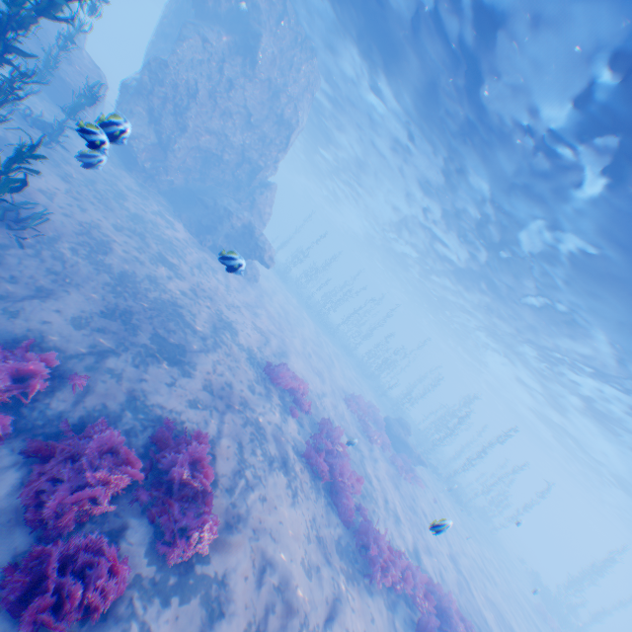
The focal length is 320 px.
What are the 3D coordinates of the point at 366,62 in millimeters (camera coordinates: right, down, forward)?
(2497, -12437, 15516)

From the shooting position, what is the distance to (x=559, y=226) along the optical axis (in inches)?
497

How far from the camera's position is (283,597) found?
5.88 meters

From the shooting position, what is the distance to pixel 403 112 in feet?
52.3

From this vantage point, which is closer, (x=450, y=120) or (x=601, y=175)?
(x=601, y=175)

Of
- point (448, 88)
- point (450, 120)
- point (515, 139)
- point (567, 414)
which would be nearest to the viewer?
point (515, 139)

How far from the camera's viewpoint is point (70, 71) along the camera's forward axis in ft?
47.5

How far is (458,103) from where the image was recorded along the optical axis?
40.5ft

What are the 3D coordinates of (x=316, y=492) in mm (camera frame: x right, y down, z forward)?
(15, 5312, 9523)

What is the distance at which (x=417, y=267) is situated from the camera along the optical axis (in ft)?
118

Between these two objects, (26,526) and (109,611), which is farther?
(26,526)

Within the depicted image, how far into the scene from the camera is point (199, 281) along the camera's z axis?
560 inches

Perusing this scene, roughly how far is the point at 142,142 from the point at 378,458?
69.4 ft

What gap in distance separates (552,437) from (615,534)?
33168mm

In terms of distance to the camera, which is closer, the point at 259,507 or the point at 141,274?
the point at 259,507

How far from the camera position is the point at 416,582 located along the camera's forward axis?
32.3 ft

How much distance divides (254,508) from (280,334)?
12.8 metres

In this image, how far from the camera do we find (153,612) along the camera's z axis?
13.8 ft

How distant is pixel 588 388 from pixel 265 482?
23800 mm

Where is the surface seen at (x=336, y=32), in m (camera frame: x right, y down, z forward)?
(1.01, -14.21, 15.81)

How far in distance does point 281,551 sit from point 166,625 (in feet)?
9.54

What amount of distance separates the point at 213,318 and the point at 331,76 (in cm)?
1742

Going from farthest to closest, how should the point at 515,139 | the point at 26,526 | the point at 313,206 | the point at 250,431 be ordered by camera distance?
the point at 313,206 > the point at 515,139 > the point at 250,431 > the point at 26,526
